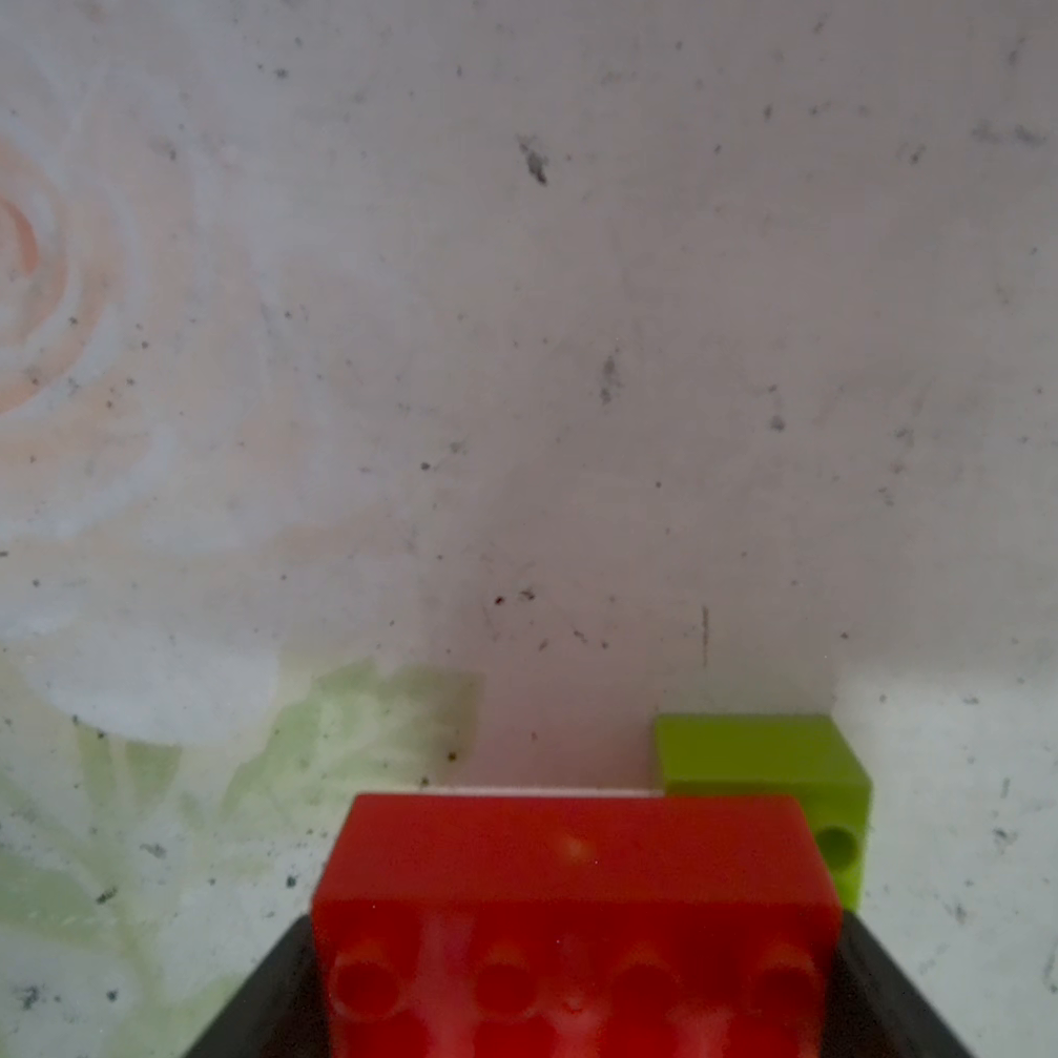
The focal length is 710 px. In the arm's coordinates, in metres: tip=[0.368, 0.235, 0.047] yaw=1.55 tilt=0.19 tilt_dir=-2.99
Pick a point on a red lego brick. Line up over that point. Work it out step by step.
Red lego brick: at (576, 897)
Going straight down, the gripper lands at: (582, 943)
Error right in the picture: about -0.001 m
Error up in the picture: about 0.015 m
Picture right, in the arm's axes = (cos(yaw), sin(yaw)) = (cos(1.55), sin(1.55)) = (0.021, 1.000)
Picture up, in the arm's axes = (-sin(yaw), cos(yaw)) = (-1.000, 0.021)
Move = error right * picture right + error up * picture up = -0.001 * (0.021, 1.000) + 0.015 * (-1.000, 0.021) = (-0.015, -0.001) m
Target = tip + move = (0.368, 0.235) + (-0.015, -0.001) = (0.353, 0.234) m
Length of the move = sqrt((-0.015)^2 + (-0.001)^2) = 0.015 m
Lined up before moving (within 0.02 m)? 0.015 < 0.02, so yes
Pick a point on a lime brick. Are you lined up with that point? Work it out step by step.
Lime brick: at (760, 766)
Going straight down, the gripper lands at: (582, 943)
Error right in the picture: about 0.027 m
Error up in the picture: about 0.012 m
Picture right, in the arm's axes = (cos(yaw), sin(yaw)) = (cos(1.55), sin(1.55)) = (0.021, 1.000)
Picture up, in the arm's axes = (-sin(yaw), cos(yaw)) = (-1.000, 0.021)
Move = error right * picture right + error up * picture up = 0.027 * (0.021, 1.000) + 0.012 * (-1.000, 0.021) = (-0.011, 0.027) m
Target = tip + move = (0.368, 0.235) + (-0.011, 0.027) = (0.357, 0.262) m
Length of the move = sqrt((-0.011)^2 + 0.027^2) = 0.029 m
Lined up (within 0.02 m)? 0.029 >= 0.02, so no
